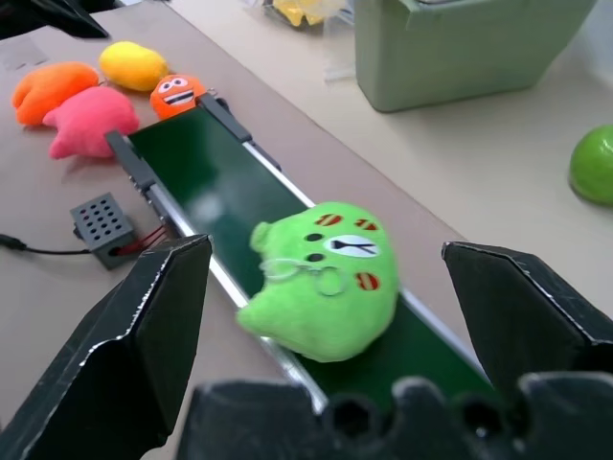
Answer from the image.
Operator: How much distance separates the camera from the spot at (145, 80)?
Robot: approximately 48.8 cm
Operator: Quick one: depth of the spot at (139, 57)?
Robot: approximately 48.8 cm
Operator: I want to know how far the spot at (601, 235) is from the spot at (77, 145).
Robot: approximately 52.7 cm
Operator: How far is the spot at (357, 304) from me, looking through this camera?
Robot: approximately 21.5 cm
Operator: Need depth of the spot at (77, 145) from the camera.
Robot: approximately 39.5 cm
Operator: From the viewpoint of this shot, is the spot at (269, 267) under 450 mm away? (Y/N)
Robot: Y
